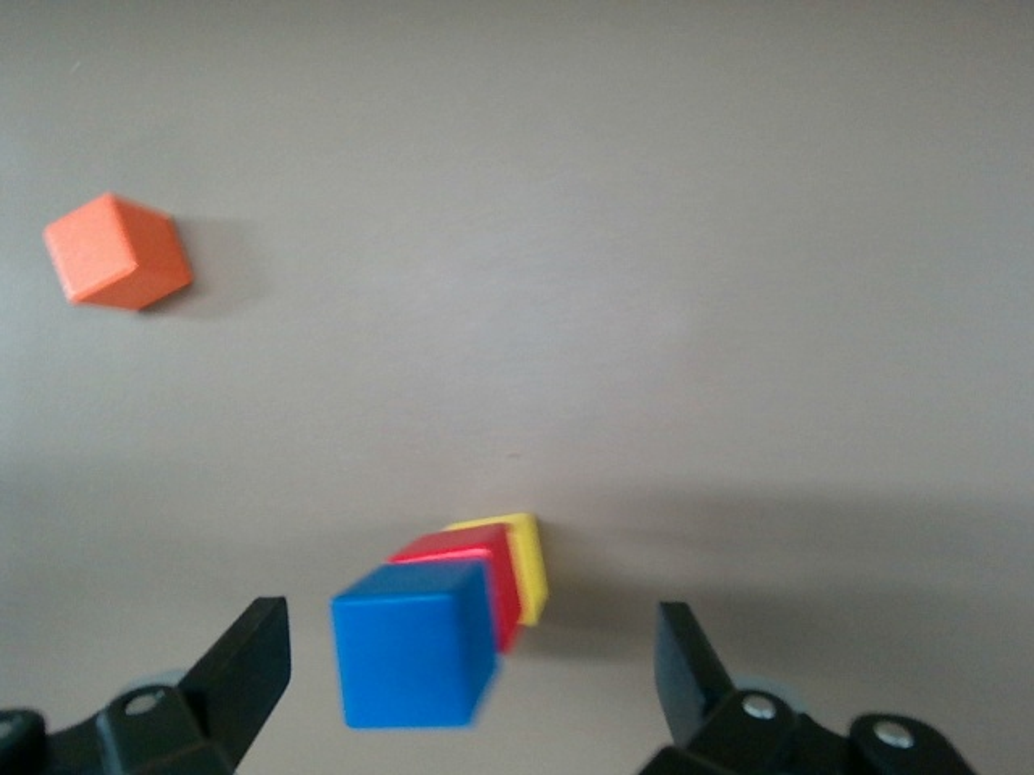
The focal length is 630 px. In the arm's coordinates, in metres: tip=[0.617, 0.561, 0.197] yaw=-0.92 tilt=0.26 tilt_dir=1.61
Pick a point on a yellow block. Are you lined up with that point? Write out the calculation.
Yellow block: pixel (522, 533)
Going straight down, the gripper lands at: (573, 502)
Error right in the image ≈ -0.027 m
Error up in the image ≈ -0.015 m
Image right, in the arm's axes = (cos(yaw), sin(yaw)) = (cos(-0.92), sin(-0.92)) = (0.606, -0.796)
Image up, in the arm's axes = (-sin(yaw), cos(yaw)) = (0.796, 0.606)
Move = error right × image right + error up × image up = -0.027 × (0.606, -0.796) + (-0.015) × (0.796, 0.606) = (-0.028, 0.012) m
Goal = tip + move = (0.617, 0.561) + (-0.028, 0.012) = (0.589, 0.573) m
Length of the move = √((-0.028)² + 0.012²) = 0.030 m
Lined up (within 0.02 m)? 0.030 ≥ 0.02, so no
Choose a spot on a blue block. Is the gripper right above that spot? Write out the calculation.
Blue block: pixel (414, 638)
Going straight down, the gripper lands at: (573, 502)
Error right in the image ≈ -0.038 m
Error up in the image ≈ -0.027 m
Image right, in the arm's axes = (cos(yaw), sin(yaw)) = (cos(-0.92), sin(-0.92)) = (0.606, -0.796)
Image up, in the arm's axes = (-sin(yaw), cos(yaw)) = (0.796, 0.606)
Move = error right × image right + error up × image up = -0.038 × (0.606, -0.796) + (-0.027) × (0.796, 0.606) = (-0.045, 0.014) m
Goal = tip + move = (0.617, 0.561) + (-0.045, 0.014) = (0.572, 0.575) m
Length of the move = √((-0.045)² + 0.014²) = 0.047 m
Lined up (within 0.02 m)? 0.047 ≥ 0.02, so no
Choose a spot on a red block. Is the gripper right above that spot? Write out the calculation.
Red block: pixel (487, 541)
Going straight down, the gripper lands at: (573, 502)
Error right in the image ≈ -0.028 m
Error up in the image ≈ -0.005 m
Image right, in the arm's axes = (cos(yaw), sin(yaw)) = (cos(-0.92), sin(-0.92)) = (0.606, -0.796)
Image up, in the arm's axes = (-sin(yaw), cos(yaw)) = (0.796, 0.606)
Move = error right × image right + error up × image up = -0.028 × (0.606, -0.796) + (-0.005) × (0.796, 0.606) = (-0.021, 0.019) m
Goal = tip + move = (0.617, 0.561) + (-0.021, 0.019) = (0.596, 0.580) m
Length of the move = √((-0.021)² + 0.019²) = 0.028 m
Lined up (within 0.02 m)? 0.028 ≥ 0.02, so no
